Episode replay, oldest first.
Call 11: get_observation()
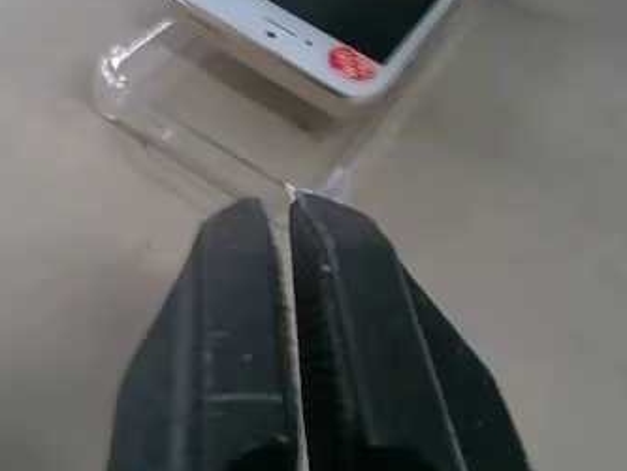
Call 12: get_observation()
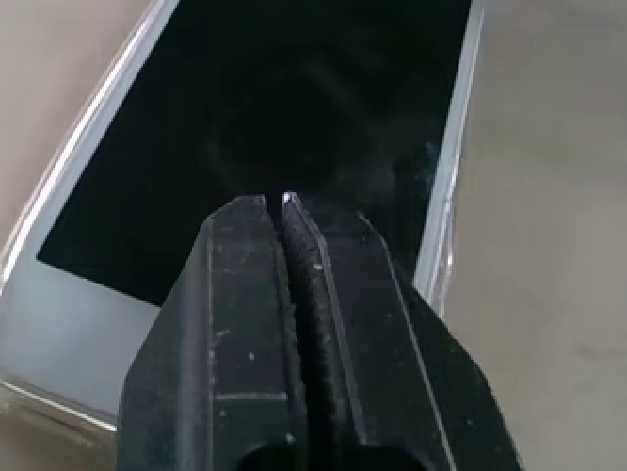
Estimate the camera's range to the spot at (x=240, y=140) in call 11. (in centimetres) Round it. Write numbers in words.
fifteen centimetres
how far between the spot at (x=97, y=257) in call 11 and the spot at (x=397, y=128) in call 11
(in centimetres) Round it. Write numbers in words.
eight centimetres
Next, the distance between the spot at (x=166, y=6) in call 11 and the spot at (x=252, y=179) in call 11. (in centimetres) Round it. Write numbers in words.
five centimetres
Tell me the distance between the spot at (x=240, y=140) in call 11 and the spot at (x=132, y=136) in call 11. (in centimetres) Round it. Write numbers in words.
two centimetres
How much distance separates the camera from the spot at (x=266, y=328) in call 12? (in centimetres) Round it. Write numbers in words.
seven centimetres
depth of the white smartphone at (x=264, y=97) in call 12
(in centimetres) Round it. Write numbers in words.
twelve centimetres
